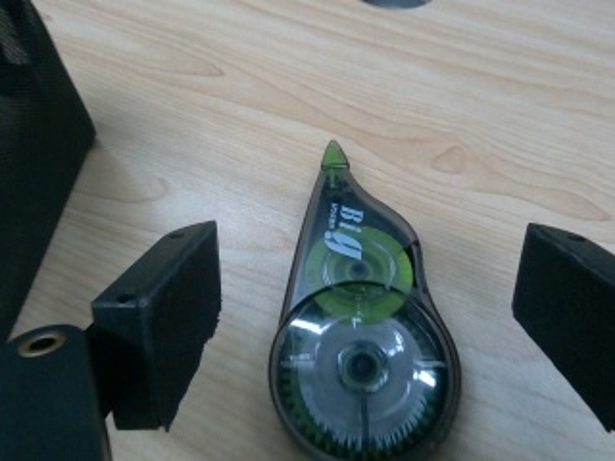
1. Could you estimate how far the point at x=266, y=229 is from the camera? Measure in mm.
roughly 144 millimeters
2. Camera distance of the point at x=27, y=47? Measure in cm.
roughly 11.7 centimeters
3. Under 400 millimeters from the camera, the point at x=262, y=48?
yes
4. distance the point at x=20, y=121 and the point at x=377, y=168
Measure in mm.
roughly 112 millimeters
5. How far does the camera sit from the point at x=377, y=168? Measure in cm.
roughly 15.6 centimeters
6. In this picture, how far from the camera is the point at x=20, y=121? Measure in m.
roughly 0.118 meters
